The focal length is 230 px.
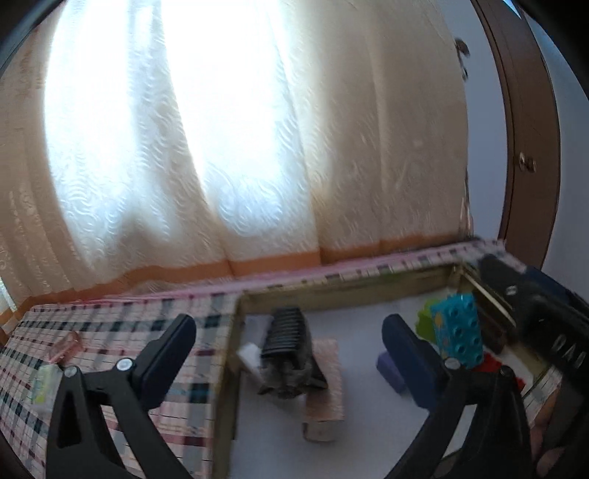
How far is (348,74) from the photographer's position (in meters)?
0.23

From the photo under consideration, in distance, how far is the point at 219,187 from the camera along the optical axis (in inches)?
11.22

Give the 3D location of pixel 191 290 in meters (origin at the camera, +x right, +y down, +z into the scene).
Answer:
(-0.153, 0.061, 0.331)

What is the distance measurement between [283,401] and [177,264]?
265 mm

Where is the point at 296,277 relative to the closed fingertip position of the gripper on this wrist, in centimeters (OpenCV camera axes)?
(1.3, 0.4, 21.0)

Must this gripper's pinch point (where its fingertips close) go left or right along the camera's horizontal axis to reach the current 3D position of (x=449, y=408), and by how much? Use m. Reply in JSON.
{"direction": "right", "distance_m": 0.047}

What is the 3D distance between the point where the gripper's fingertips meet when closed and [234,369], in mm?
95

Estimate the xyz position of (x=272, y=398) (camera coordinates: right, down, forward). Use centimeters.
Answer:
(-1.3, 12.8, 16.7)

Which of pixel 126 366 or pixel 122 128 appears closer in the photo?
pixel 126 366

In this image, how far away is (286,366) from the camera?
0.354ft

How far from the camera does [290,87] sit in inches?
9.24

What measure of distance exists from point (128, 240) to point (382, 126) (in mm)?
449

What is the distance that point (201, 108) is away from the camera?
229 mm

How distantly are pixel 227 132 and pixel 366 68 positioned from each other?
8.38 inches

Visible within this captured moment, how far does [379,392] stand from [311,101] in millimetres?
352

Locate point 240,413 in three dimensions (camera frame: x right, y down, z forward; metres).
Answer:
(-0.041, 0.139, 0.154)

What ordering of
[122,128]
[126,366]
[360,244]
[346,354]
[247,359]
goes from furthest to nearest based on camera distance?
[360,244], [122,128], [346,354], [247,359], [126,366]

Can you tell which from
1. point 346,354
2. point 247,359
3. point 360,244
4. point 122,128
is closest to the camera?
point 247,359

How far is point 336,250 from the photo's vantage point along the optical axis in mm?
361

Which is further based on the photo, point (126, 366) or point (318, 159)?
point (318, 159)

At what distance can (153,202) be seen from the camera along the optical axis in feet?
0.90

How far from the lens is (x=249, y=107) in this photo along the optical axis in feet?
0.76

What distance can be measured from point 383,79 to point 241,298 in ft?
1.14

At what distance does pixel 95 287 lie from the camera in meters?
0.31

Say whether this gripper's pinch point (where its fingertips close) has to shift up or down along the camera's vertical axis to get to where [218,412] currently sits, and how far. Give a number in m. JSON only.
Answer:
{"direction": "down", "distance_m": 0.075}

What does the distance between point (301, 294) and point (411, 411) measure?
16.7 cm
